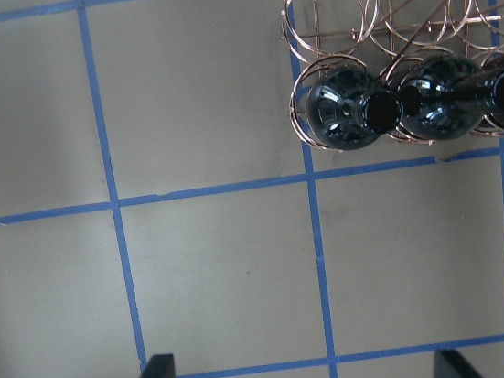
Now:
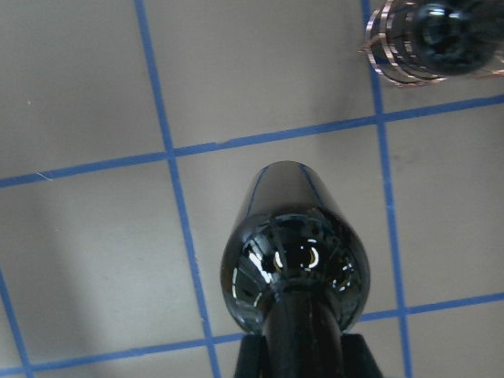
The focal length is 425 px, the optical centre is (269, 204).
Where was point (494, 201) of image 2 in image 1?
[419, 256]
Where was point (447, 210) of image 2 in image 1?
[375, 263]
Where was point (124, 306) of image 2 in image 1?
[67, 347]
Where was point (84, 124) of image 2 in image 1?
[36, 174]
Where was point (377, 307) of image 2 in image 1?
[307, 355]
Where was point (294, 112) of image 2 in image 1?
[231, 168]
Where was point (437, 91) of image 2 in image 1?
[363, 153]
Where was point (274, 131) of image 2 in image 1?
[212, 185]
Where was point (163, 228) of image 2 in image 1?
[105, 273]
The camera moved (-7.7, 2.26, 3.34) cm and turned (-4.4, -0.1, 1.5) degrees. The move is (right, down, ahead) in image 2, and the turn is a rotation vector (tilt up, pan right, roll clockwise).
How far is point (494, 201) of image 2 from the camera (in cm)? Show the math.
Match in image 1: (419, 256)
Lens distortion: small
With the camera's turn undone = (419, 256) rotated by (4.4, 0.1, -1.5) degrees = (420, 219)
Parallax in x = 420 - 494 = -74 px
Pixels from centre = 420 - 269 = 151 px
Depth = (focal length · move right - pixels from centre · move ahead) / parallax = (425 · (-7.7) - 151 · 3.34) / (-74) = (-3272.5 - 504.34) / (-74) = -3776.84 / (-74) = 51.0 cm
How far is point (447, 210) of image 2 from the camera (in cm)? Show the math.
Match in image 1: (375, 263)
Lens distortion: small
With the camera's turn undone = (375, 263) rotated by (4.4, 0.1, -1.5) degrees = (376, 227)
Parallax in x = 376 - 447 = -71 px
Pixels from centre = 376 - 269 = 107 px
Depth = (focal length · move right - pixels from centre · move ahead) / parallax = (425 · (-7.7) - 107 · 3.34) / (-71) = (-3272.5 - 357.38) / (-71) = -3629.88 / (-71) = 51.1 cm
